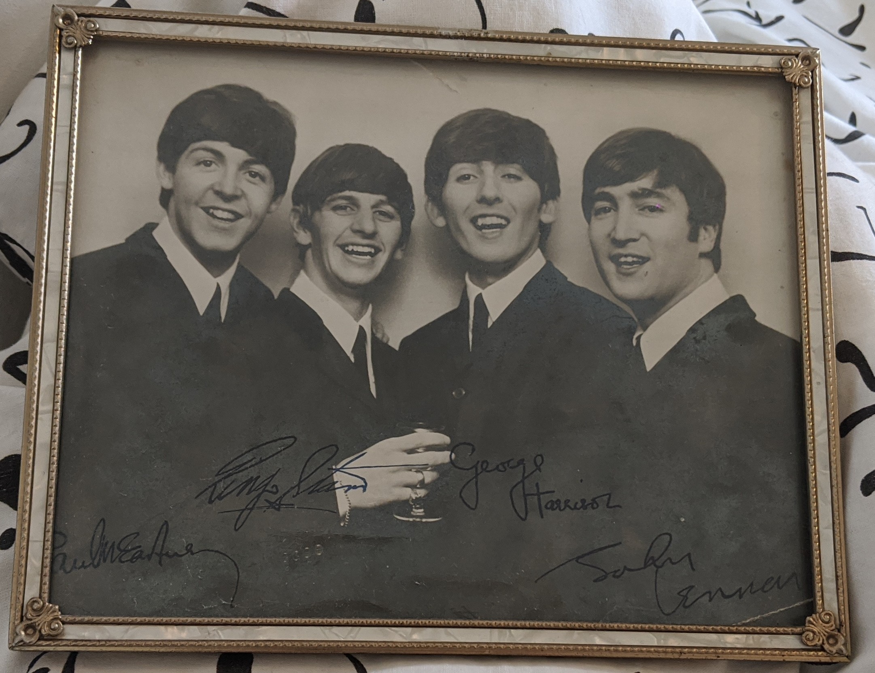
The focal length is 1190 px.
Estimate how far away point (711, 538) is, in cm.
38.9
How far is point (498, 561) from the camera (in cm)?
38.3
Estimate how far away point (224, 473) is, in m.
0.38
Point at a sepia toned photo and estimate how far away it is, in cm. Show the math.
Position in the image: (431, 347)
Edge pixels: (64, 322), (823, 371)
Apparent size = √((823 - 64)² + (371 - 322)²) = 761 px
Physical size ≈ 25.2 cm
Distance from the camera = focal length · physical size / apparent size = 1190 · 25.2 / 761 = 39.4 cm
